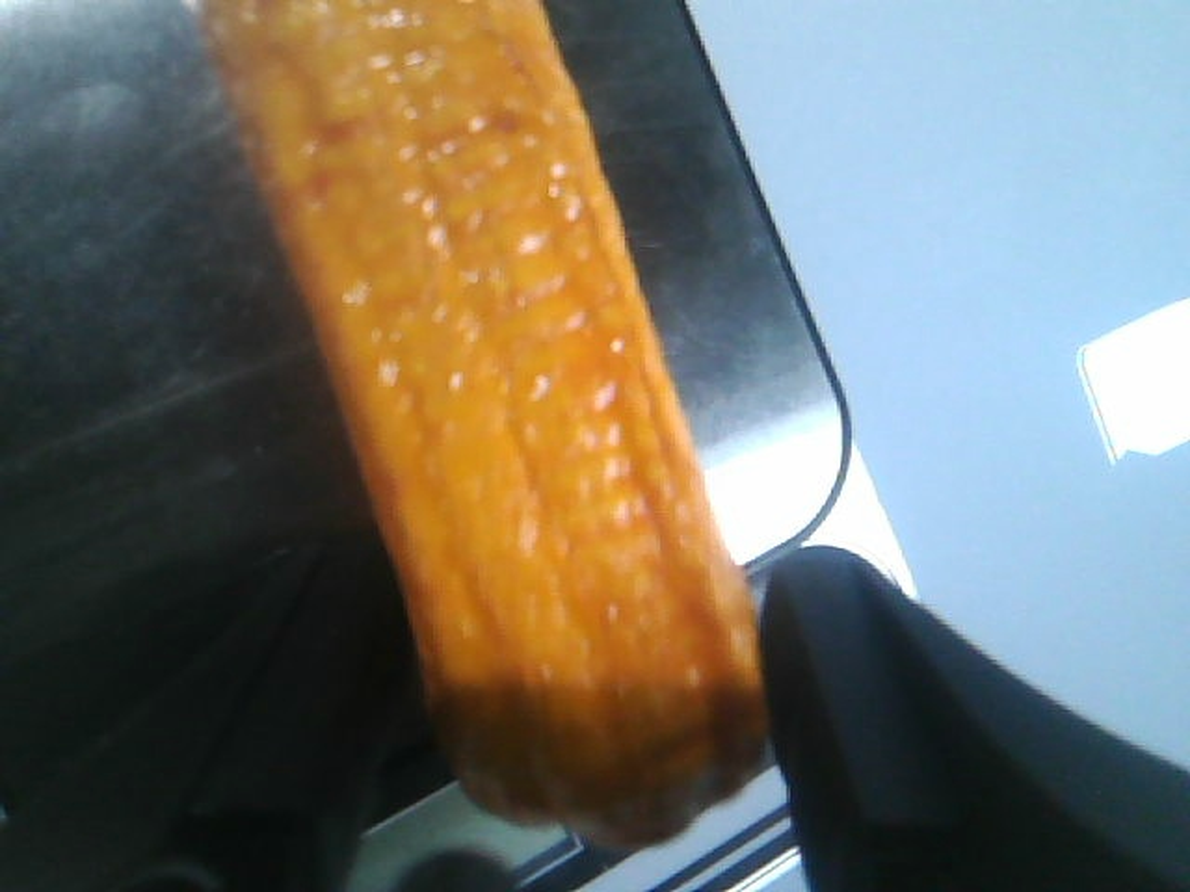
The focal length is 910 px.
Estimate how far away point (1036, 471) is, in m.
0.214
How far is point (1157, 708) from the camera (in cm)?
22.0
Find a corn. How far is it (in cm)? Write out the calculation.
Pixel: (419, 140)
Endpoints: (355, 445), (659, 345)
Size in the image = sqrt((659 - 355)**2 + (445 - 345)**2) = 320 px
Actual size ~ 3.7 cm
Distance from the camera = focal length * actual size / size in the image = 910 * 3.7 / 320 = 10.5 cm
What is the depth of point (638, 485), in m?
0.101
